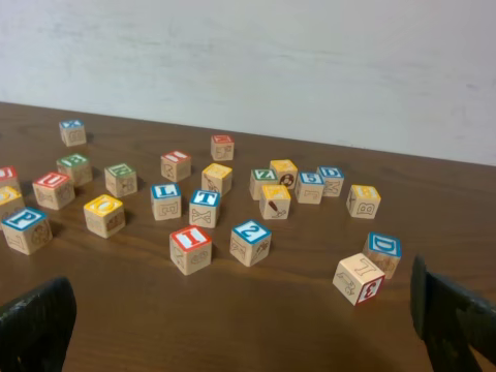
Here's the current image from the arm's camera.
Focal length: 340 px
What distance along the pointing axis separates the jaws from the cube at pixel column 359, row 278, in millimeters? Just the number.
162
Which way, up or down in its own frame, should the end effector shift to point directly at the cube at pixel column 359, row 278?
down
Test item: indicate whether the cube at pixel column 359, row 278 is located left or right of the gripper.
right
